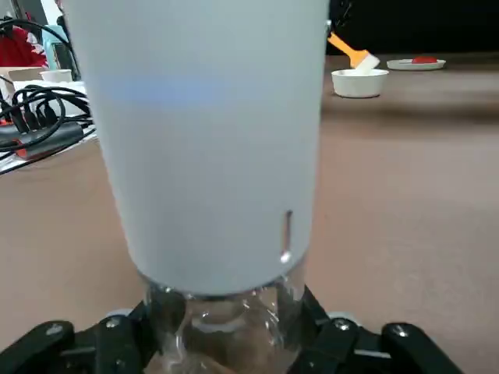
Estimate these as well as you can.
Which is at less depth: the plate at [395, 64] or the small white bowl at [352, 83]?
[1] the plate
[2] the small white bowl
[2] the small white bowl

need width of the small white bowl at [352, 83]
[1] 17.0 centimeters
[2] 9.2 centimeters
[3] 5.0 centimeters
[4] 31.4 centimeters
[3] 5.0 centimeters

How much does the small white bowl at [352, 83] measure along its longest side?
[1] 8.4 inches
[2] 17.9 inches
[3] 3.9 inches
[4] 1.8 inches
[3] 3.9 inches

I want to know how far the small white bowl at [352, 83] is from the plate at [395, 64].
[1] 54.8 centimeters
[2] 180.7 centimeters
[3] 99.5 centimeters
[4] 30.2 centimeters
[1] 54.8 centimeters

